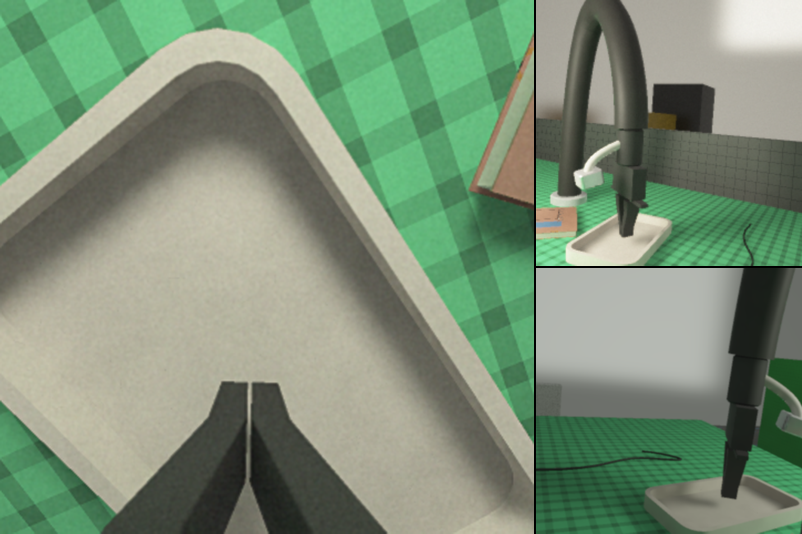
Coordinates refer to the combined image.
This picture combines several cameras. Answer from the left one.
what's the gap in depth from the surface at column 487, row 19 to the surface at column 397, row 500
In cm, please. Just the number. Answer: 3.6
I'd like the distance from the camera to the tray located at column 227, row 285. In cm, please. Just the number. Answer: 11.6
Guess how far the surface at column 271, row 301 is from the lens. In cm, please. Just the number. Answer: 11.8
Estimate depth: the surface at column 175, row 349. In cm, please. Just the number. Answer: 12.0
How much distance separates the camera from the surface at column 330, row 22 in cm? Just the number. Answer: 10.2
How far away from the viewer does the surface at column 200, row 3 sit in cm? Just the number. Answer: 9.9
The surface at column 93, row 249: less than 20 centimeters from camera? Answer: Yes.
